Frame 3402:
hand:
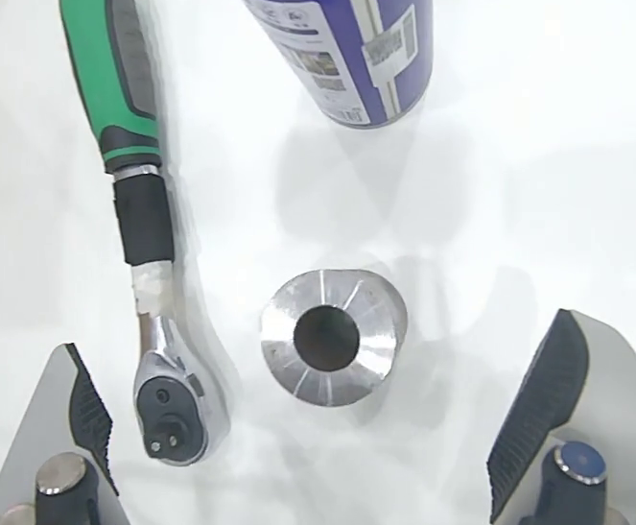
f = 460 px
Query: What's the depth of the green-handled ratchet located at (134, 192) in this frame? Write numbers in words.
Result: eighteen centimetres
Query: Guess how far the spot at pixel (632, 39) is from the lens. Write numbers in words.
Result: fifteen centimetres
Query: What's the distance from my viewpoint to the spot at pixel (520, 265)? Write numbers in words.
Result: sixteen centimetres
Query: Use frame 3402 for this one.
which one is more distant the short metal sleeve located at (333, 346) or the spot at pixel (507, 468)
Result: the short metal sleeve located at (333, 346)
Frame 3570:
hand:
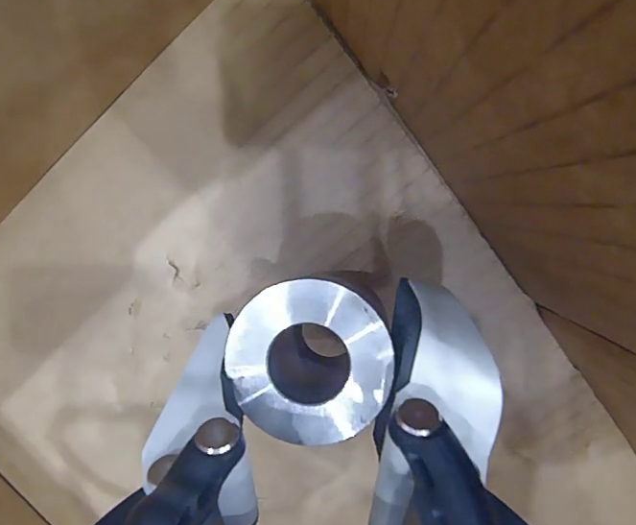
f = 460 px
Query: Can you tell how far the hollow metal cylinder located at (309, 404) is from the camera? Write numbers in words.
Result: ten centimetres
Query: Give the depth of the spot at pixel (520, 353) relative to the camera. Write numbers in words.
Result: sixteen centimetres
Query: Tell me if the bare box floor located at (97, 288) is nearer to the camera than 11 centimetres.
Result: no
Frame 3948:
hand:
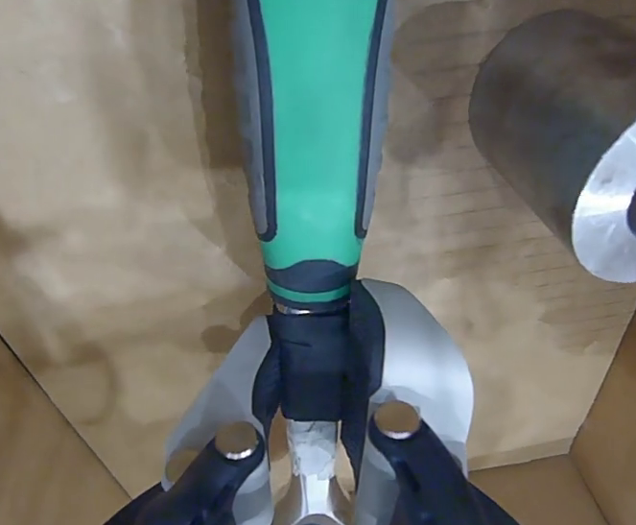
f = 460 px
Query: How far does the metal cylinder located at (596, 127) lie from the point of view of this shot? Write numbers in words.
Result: eight centimetres
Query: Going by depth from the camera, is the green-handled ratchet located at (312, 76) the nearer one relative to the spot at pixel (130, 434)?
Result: yes
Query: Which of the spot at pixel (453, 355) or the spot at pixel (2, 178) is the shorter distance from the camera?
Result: the spot at pixel (453, 355)
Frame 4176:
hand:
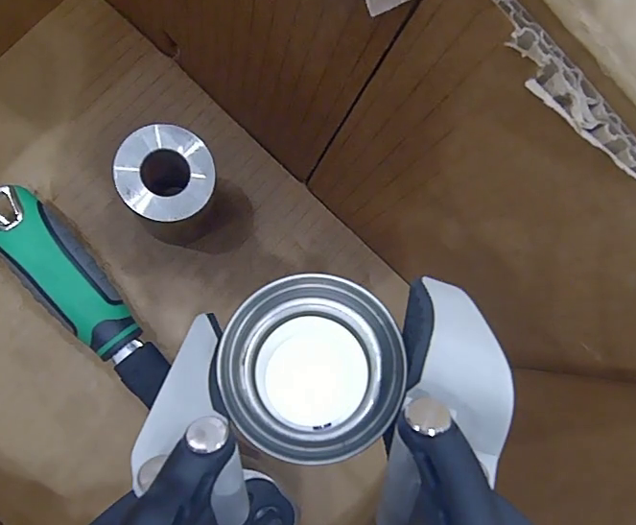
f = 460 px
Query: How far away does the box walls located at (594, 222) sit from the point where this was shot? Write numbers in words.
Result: twelve centimetres
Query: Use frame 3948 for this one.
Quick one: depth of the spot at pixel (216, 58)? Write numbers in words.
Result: eleven centimetres
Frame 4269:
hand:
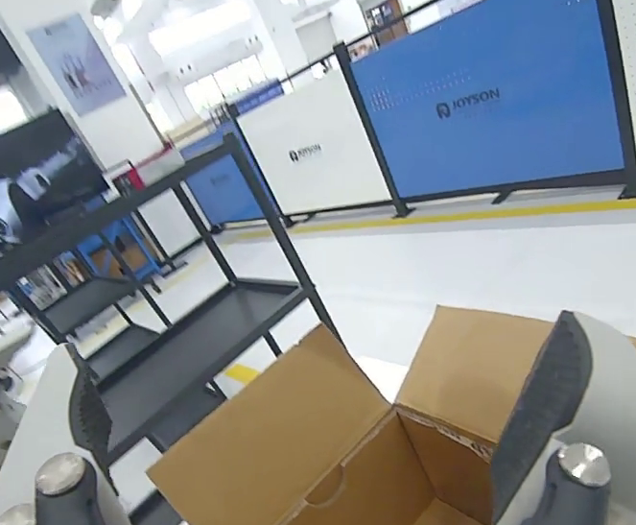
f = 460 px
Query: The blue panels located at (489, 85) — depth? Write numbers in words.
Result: two hundred fifty centimetres
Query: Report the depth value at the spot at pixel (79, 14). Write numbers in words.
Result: three hundred thirty-four centimetres
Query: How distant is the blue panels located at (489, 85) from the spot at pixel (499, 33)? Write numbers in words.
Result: twenty-seven centimetres
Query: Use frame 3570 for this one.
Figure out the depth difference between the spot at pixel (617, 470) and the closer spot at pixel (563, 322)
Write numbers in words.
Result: three centimetres
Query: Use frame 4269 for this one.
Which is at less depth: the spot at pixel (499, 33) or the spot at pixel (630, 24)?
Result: the spot at pixel (630, 24)
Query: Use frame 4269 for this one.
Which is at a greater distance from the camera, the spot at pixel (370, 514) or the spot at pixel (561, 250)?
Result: the spot at pixel (561, 250)
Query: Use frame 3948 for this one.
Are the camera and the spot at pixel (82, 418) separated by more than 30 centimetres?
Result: no
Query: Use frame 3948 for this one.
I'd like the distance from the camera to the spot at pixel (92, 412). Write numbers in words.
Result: seventeen centimetres
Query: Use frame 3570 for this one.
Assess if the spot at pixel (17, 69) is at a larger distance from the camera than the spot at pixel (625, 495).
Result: no
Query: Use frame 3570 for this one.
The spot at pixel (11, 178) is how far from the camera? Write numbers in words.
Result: sixteen centimetres
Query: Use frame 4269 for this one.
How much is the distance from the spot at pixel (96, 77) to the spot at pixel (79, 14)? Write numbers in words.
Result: forty-three centimetres
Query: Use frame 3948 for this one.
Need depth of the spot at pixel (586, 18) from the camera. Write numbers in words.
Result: ten centimetres
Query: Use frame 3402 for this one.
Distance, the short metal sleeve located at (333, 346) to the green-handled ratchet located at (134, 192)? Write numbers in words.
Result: ten centimetres
